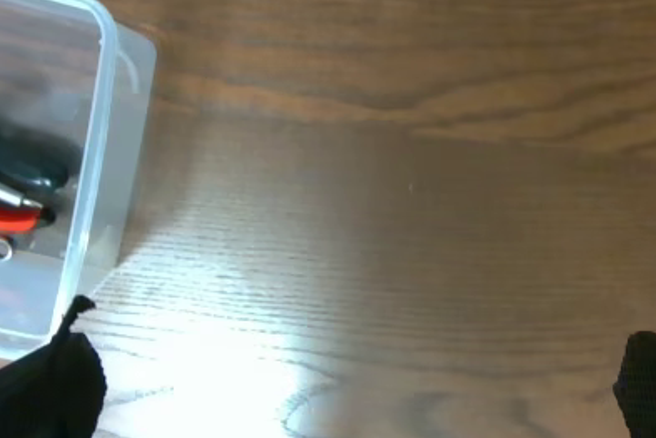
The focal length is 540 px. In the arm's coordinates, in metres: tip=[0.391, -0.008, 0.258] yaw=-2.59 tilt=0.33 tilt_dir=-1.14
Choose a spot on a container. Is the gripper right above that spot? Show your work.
Container: pixel (2, 49)
Where the gripper would land: (341, 188)
Offset right in the picture ≈ -0.218 m
Offset up in the picture ≈ 0.090 m
Picture right, in the arm's axes = (cos(yaw), sin(yaw)) = (cos(-2.59), sin(-2.59)) = (-0.852, -0.524)
Picture up, in the arm's axes = (-sin(yaw), cos(yaw)) = (0.524, -0.852)
Move = offset right × picture right + offset up × picture up = -0.218 × (-0.852, -0.524) + 0.090 × (0.524, -0.852) = (0.233, 0.038) m
Goal = tip + move = (0.391, -0.008) + (0.233, 0.038) = (0.624, 0.030) m
Distance to move = √(0.233² + 0.038²) = 0.236 m
Lined up (within 0.02 m)? 0.236 ≥ 0.02, so no
